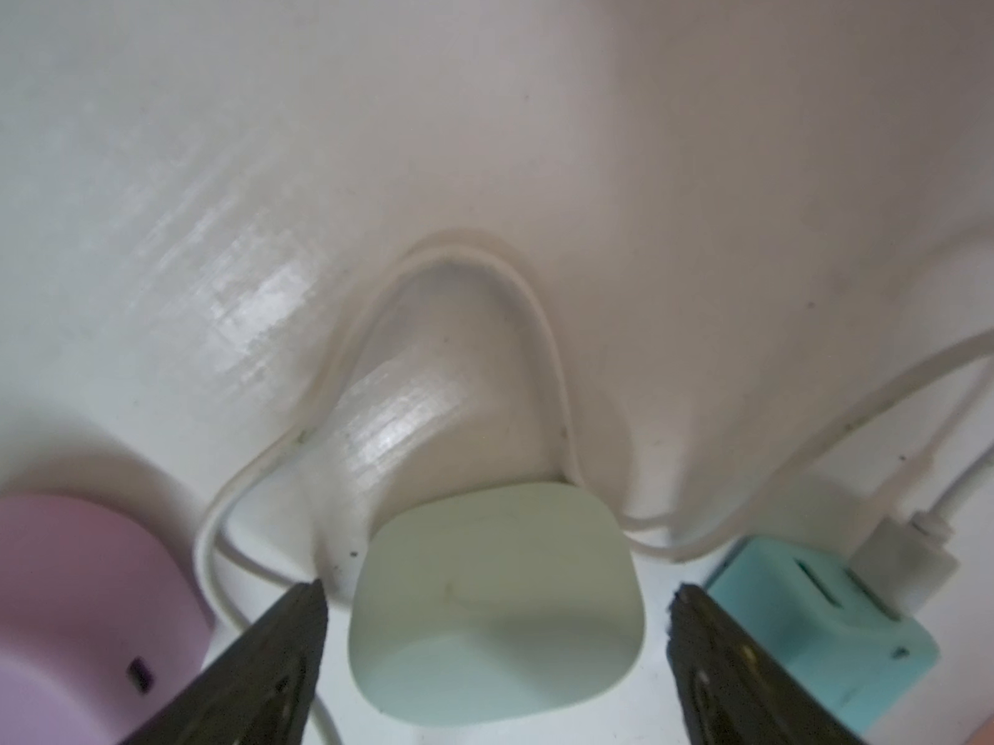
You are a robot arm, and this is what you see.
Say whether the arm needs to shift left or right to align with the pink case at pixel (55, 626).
Left.

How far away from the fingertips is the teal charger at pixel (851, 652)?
7.6 cm.

